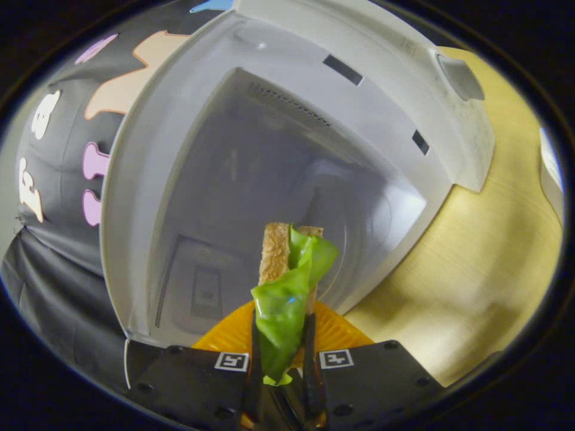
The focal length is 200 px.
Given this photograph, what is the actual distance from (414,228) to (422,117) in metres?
0.111

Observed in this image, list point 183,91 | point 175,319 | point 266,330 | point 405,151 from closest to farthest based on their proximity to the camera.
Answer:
1. point 183,91
2. point 266,330
3. point 405,151
4. point 175,319

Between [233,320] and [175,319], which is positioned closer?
[233,320]

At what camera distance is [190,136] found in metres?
0.073

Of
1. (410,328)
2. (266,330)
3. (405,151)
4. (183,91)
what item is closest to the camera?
(183,91)

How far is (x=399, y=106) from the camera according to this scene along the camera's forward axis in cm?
8.5

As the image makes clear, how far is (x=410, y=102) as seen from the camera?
0.243ft

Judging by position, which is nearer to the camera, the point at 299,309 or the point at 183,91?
the point at 183,91

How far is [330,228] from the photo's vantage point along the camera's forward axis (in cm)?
23.7

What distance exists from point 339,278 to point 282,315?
0.119 m

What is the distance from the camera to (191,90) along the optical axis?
59 mm

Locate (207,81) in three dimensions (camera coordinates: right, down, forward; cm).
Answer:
(-3.4, -6.8, 5.9)

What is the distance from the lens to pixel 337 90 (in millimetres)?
76

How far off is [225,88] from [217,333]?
144 mm

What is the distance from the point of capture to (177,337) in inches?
6.03

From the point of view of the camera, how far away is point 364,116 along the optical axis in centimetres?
8.8

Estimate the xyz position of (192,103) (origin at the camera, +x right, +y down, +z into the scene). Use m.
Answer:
(-0.040, -0.056, 0.063)

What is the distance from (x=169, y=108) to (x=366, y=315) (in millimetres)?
272

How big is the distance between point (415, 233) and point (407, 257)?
1.74 inches

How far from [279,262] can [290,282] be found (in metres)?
0.021

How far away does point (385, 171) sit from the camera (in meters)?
0.143

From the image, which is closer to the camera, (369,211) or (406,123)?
(406,123)

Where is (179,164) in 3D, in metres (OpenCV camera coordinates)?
(-0.053, -0.029, 0.082)
